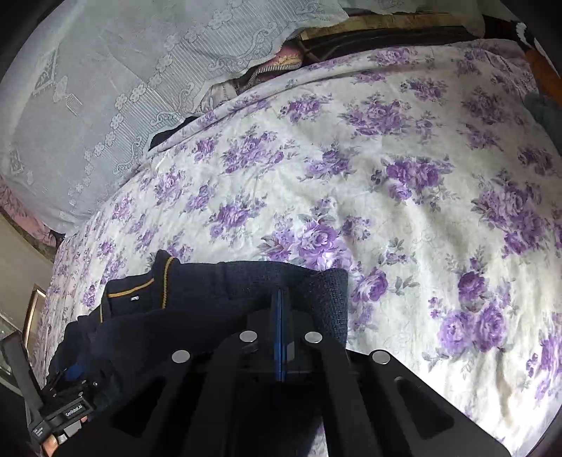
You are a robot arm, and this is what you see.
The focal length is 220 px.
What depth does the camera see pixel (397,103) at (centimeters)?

Approx. 17.2 centimeters.

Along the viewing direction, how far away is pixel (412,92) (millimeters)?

Approx. 170 millimeters.

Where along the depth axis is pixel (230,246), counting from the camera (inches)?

Approx. 6.9 inches.

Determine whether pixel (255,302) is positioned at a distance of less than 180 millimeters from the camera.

Yes.

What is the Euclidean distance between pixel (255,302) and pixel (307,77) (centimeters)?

Approx. 28.5 centimeters.

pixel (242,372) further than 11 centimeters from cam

No.

